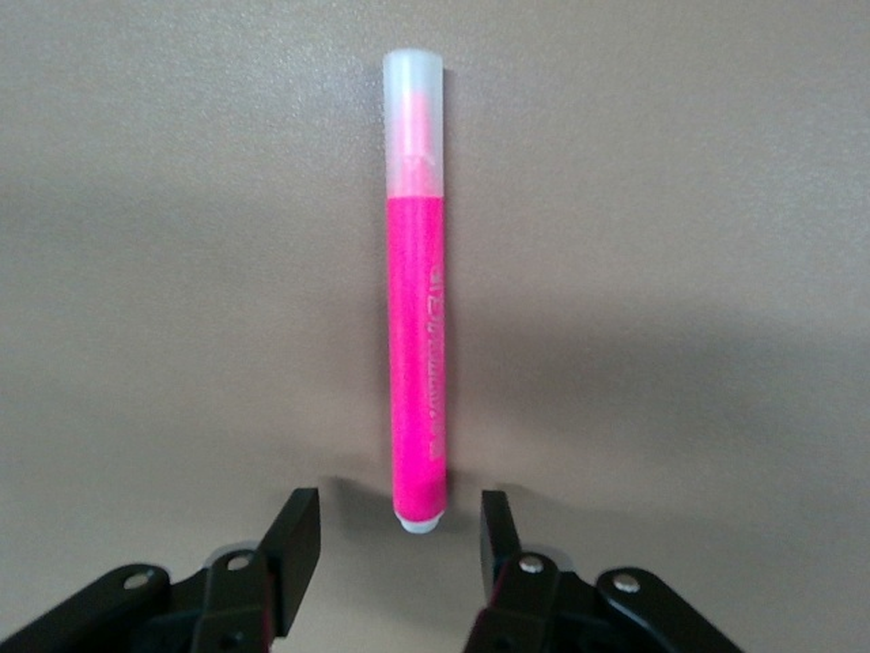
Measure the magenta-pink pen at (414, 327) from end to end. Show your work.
Real size ≈ 13.1 cm
Edge pixels: (412, 49), (417, 532)
Size in pixels = √((417 − 412)² + (532 − 49)²) = 483 px
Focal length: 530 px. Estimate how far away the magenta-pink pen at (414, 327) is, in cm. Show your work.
Distance from the camera = focal length × real size ÷ size in pixels = 530 × 13.1 ÷ 483 = 14.4 cm
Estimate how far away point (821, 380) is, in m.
0.146
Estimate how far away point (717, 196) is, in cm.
13.9
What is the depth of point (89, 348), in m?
0.163
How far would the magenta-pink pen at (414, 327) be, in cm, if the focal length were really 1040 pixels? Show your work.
Distance from the camera = focal length × real size ÷ size in pixels = 1040 × 13.1 ÷ 483 = 28.2 cm
